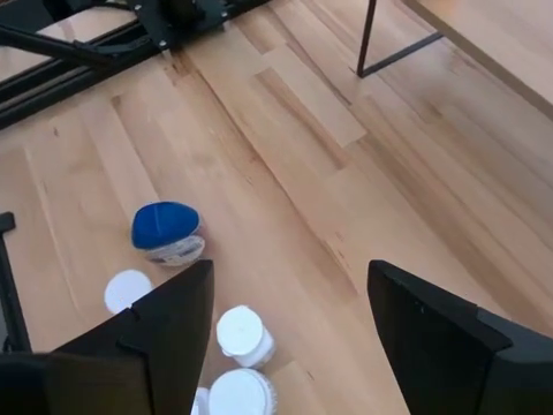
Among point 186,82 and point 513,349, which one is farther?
point 186,82

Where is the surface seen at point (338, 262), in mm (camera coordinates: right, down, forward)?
(68, 61, 420)

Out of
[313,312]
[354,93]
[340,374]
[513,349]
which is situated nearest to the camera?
[513,349]

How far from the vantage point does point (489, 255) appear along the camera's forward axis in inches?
16.27

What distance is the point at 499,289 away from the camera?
15.60 inches

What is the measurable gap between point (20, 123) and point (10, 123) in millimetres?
14

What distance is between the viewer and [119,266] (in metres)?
0.43

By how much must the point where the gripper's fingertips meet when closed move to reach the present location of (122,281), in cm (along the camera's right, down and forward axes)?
(-15.4, 5.2, 24.4)

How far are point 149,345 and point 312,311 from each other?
0.35 m

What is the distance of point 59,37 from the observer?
0.62 m

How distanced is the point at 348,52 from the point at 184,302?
1.845 ft

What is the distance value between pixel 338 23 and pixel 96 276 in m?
0.51

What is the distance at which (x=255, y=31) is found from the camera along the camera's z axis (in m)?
0.60

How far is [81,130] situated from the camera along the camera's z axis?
529 mm

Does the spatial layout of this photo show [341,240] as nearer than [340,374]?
No

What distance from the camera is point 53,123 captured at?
53.8cm

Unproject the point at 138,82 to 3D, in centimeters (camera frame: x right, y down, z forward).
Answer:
(-21.1, -19.1, 56.4)

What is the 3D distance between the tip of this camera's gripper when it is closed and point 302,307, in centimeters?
30.4

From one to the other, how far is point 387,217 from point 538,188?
179mm

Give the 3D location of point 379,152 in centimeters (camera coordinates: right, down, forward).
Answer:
(13.0, -6.9, 48.0)

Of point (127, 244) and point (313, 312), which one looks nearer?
point (313, 312)

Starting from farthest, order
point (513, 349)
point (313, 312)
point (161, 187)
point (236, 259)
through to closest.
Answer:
1. point (161, 187)
2. point (236, 259)
3. point (313, 312)
4. point (513, 349)

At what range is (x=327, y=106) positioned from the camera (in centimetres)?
52.0

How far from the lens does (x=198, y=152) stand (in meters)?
0.50

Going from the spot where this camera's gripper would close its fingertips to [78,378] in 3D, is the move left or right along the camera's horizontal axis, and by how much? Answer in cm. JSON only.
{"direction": "left", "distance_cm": 2.7}

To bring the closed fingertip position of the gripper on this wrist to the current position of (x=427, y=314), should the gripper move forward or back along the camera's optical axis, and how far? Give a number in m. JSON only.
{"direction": "back", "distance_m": 0.032}

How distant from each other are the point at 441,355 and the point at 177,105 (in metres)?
0.53
